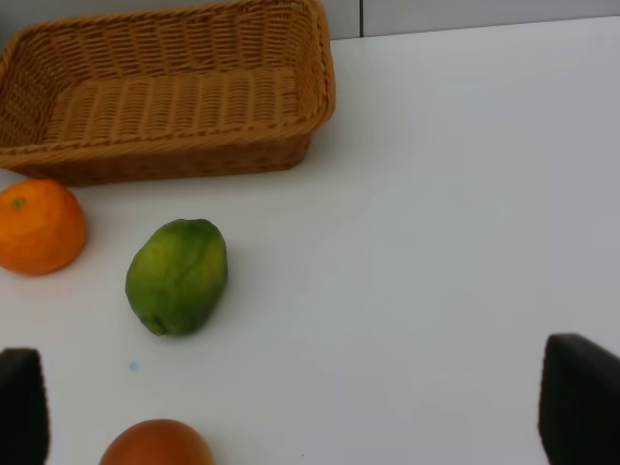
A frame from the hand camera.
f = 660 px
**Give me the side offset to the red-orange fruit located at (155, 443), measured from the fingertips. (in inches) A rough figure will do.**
2 inches left

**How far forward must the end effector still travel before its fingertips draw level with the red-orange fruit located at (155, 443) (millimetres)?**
176 millimetres

